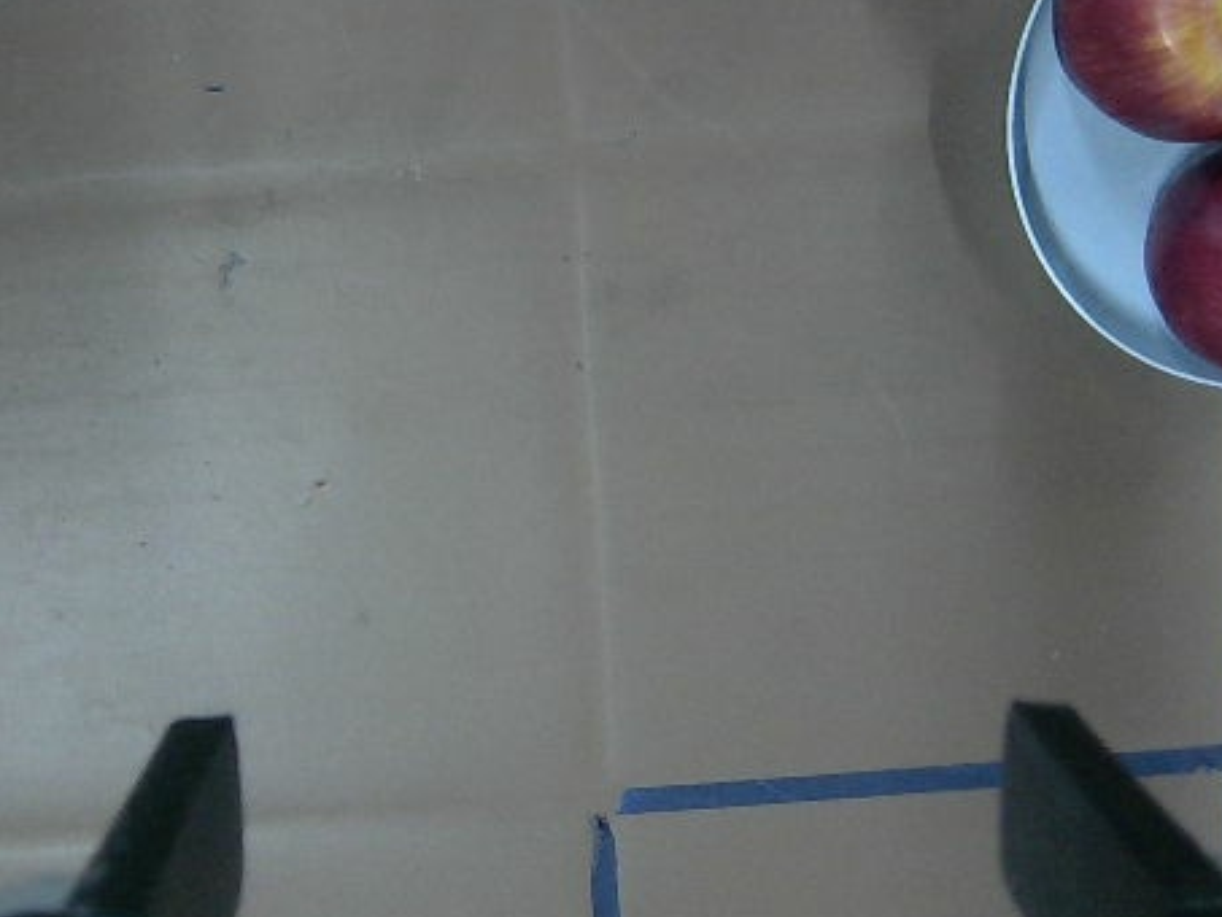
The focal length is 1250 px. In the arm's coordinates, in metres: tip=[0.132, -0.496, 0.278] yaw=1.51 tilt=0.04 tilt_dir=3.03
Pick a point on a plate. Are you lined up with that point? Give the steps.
Plate: at (1088, 179)
Going straight down, the gripper lands at: (556, 394)
Gap right in the image ≈ 0.179 m
Gap up in the image ≈ 0.071 m
Image right, in the arm's axes = (cos(yaw), sin(yaw)) = (cos(1.51), sin(1.51)) = (0.061, 0.998)
Image up, in the arm's axes = (-sin(yaw), cos(yaw)) = (-0.998, 0.061)
Move = gap right × image right + gap up × image up = 0.179 × (0.061, 0.998) + 0.071 × (-0.998, 0.061) = (-0.060, 0.183) m
Goal = tip + move = (0.132, -0.496) + (-0.060, 0.183) = (0.072, -0.313) m
Distance to move = √((-0.060)² + 0.183²) = 0.193 m
Lined up (within 0.02 m)? 0.193 ≥ 0.02, so no
